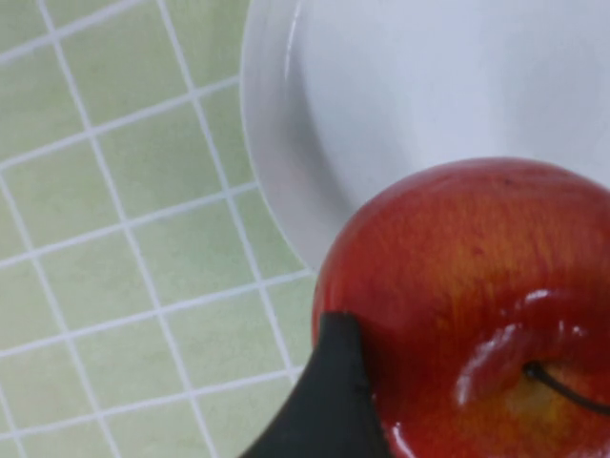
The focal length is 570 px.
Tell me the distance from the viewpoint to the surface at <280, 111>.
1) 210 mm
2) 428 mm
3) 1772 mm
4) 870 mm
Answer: 1)
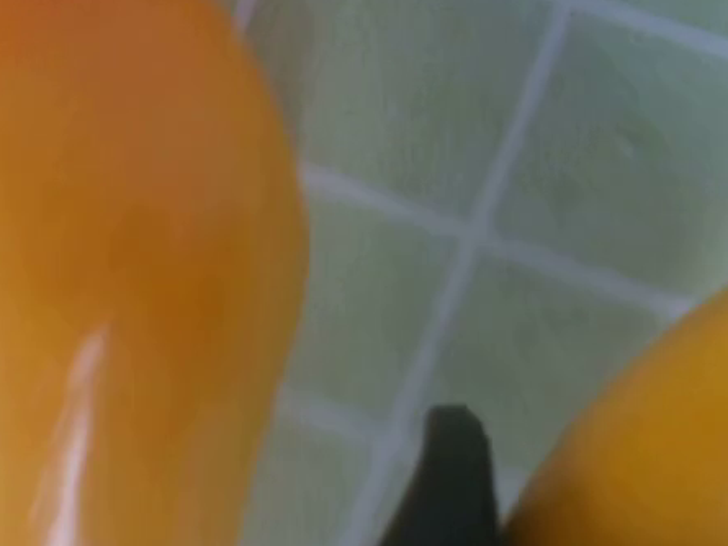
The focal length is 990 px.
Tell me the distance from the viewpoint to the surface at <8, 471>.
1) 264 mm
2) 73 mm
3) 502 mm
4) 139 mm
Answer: 4)
